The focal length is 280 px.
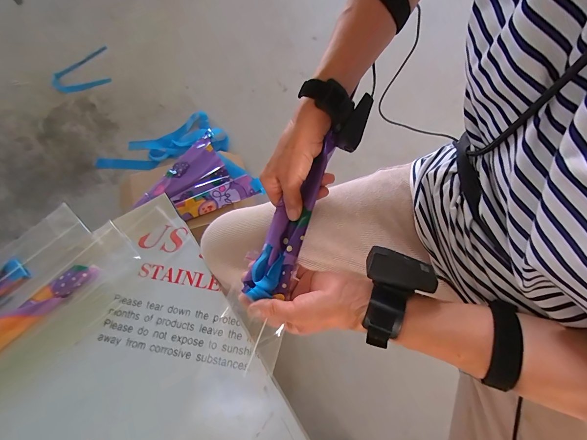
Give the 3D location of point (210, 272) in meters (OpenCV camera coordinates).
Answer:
(-0.133, 0.084, 0.454)

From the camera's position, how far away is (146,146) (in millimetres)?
1079

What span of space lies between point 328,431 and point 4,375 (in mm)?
694

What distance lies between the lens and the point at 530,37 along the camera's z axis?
0.183m

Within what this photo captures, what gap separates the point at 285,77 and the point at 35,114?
108.2cm

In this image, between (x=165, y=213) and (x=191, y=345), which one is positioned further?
(x=165, y=213)

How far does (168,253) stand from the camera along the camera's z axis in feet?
1.525

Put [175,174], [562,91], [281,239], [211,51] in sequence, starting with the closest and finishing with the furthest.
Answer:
[562,91]
[281,239]
[175,174]
[211,51]

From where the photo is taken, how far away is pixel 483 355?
24.9cm

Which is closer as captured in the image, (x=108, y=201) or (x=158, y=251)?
(x=158, y=251)

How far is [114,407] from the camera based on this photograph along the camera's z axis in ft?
1.268

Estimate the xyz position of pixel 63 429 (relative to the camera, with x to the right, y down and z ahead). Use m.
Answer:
(-0.306, 0.280, 0.379)

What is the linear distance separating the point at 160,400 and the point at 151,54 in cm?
143.7

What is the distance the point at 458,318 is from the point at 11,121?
1.699 m

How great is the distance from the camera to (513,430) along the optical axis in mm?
320

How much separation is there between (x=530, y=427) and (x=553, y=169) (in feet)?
1.025

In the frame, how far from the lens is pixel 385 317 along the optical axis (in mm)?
286

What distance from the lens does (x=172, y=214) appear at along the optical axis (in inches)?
19.85

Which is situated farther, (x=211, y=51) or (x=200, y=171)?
(x=211, y=51)

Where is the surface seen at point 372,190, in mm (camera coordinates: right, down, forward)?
(116, -43, 415)

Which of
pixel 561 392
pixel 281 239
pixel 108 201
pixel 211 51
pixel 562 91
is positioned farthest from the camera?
pixel 211 51

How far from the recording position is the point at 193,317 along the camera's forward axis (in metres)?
0.426

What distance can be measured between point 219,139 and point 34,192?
704mm
